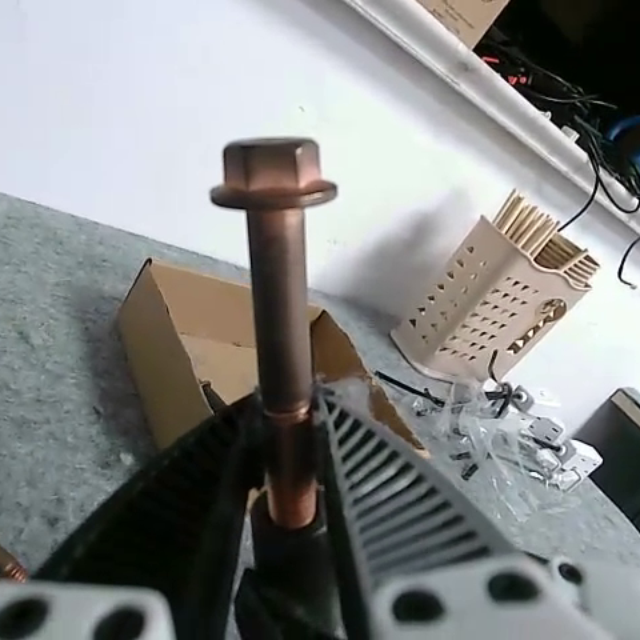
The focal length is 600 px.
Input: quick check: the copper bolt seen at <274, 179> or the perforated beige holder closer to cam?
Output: copper bolt
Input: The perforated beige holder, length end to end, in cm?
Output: 21.2
